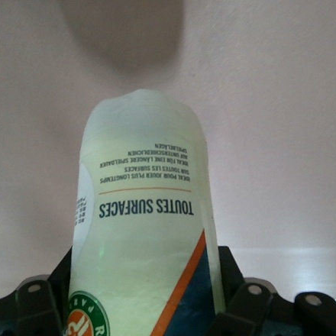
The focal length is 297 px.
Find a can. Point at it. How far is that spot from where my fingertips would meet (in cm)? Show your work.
Where the fingertips would meet: at (151, 267), depth: about 16.4 cm
Can: at (144, 214), depth: about 12.0 cm
Forward = object depth - fingertip depth = 12.0 - 16.4 = -4.4 cm
Right of the fingertips: about 0.0 cm
Down from the fingertips: about -3.8 cm
Straight-line distance = sqrt(forward^2 + right^2 + down^2) = sqrt((-4.4)^2 + 0.0^2 + (-3.8)^2) = 5.8 cm
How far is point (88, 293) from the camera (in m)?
0.111
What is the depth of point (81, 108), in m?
0.250
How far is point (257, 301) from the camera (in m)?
0.104
